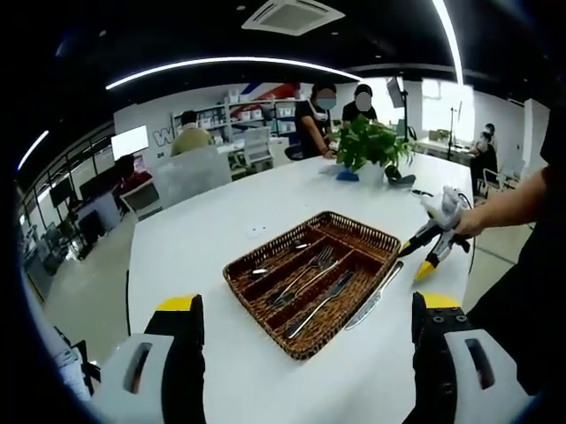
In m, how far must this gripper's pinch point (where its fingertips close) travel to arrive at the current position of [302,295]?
0.216

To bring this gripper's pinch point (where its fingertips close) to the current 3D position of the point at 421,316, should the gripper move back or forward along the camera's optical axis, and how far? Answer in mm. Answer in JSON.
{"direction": "back", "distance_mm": 53}

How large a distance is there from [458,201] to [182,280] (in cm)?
66.4

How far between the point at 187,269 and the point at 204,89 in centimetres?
511.8

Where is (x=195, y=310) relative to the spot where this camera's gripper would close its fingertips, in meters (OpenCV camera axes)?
(-0.057, 0.002, -0.041)

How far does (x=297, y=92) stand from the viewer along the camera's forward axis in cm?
480.0

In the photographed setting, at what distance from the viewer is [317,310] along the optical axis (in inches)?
12.72

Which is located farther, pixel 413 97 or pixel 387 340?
pixel 413 97

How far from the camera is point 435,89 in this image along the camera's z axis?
307.3 cm

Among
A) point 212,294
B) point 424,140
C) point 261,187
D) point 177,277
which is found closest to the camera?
point 212,294

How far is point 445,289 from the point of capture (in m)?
0.309

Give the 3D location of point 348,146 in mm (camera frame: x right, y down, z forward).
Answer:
(209, -316, 765)

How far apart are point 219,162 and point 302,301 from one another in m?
1.041

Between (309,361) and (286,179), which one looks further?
(286,179)

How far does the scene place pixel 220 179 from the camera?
1089 millimetres

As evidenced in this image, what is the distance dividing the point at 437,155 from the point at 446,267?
10.327 ft

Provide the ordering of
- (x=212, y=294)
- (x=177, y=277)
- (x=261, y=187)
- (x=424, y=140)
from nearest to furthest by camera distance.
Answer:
(x=212, y=294), (x=177, y=277), (x=261, y=187), (x=424, y=140)

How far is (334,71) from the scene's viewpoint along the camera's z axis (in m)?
3.977

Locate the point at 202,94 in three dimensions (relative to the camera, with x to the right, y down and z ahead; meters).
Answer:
(-2.556, -3.184, 3.565)

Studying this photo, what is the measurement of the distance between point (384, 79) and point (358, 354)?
19.913ft

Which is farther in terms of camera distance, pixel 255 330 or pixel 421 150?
pixel 421 150

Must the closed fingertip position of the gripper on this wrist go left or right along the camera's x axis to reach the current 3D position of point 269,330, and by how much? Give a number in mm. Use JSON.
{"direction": "left", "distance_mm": 47}

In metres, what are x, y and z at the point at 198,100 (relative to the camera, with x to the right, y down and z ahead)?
(-2.640, -3.037, 3.585)

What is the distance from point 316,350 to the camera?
245 mm

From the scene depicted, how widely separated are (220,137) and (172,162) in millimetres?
4251

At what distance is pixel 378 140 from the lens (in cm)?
67.7

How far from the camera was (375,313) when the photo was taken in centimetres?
30.5
